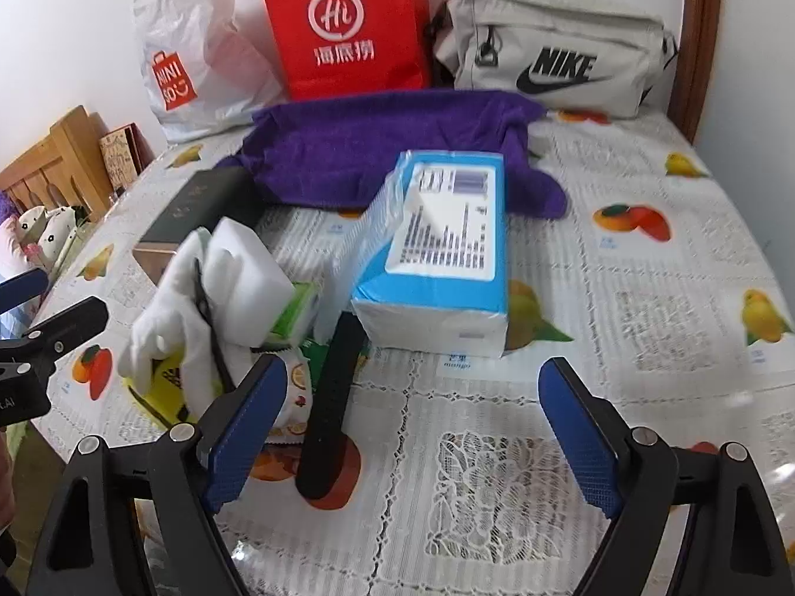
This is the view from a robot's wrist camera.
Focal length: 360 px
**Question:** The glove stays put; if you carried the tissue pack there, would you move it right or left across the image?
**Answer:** left

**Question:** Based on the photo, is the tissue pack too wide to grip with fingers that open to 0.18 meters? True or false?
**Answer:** False.

